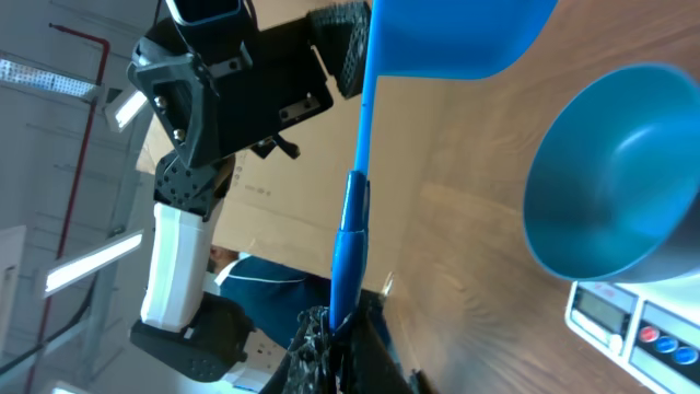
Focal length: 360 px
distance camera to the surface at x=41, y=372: 372.3 cm.
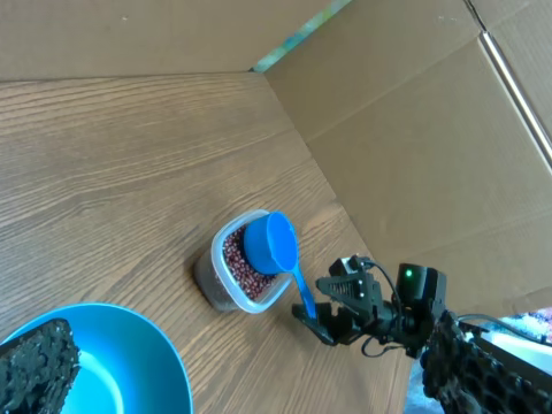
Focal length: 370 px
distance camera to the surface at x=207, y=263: 48.1 cm.
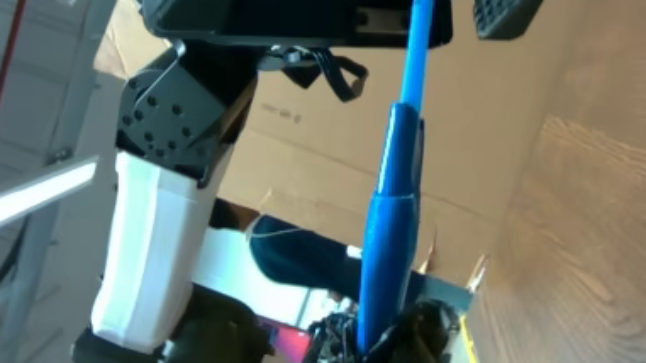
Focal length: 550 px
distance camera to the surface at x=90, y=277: 420.9 cm.
